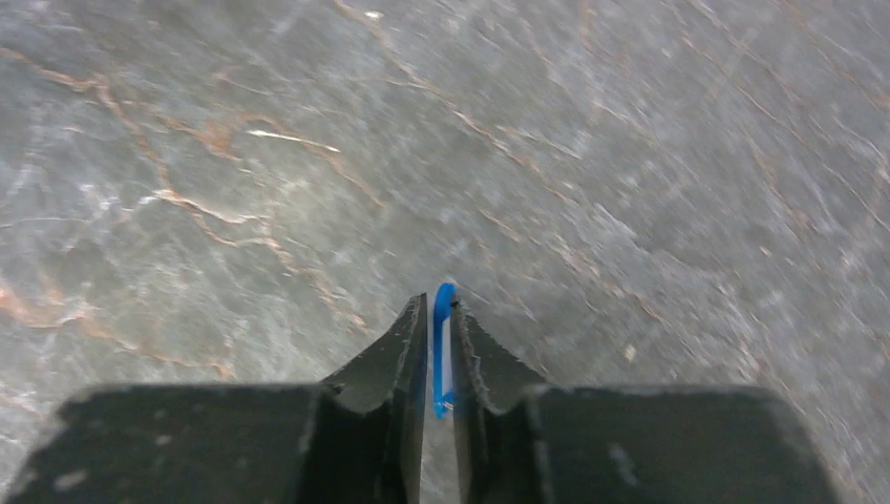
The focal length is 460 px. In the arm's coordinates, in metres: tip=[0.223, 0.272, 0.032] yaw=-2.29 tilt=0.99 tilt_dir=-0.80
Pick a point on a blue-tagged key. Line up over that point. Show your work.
Blue-tagged key: at (443, 387)
Spot straight below the gripper: (430, 303)
Gap right in the image ≈ 0.005 m
Gap up in the image ≈ -0.032 m
Image right, in the arm's axes = (cos(yaw), sin(yaw)) = (cos(-2.29), sin(-2.29)) = (-0.659, -0.752)
Image up, in the arm's axes = (-sin(yaw), cos(yaw)) = (0.752, -0.659)
Move = gap right × image right + gap up × image up = 0.005 × (-0.659, -0.752) + (-0.032) × (0.752, -0.659) = (-0.027, 0.017) m
New position = tip + move = (0.223, 0.272) + (-0.027, 0.017) = (0.196, 0.289) m
Length of the move = √((-0.027)² + 0.017²) = 0.032 m
Lined up before the move (within 0.02 m)? 0.032 ≥ 0.02, so no
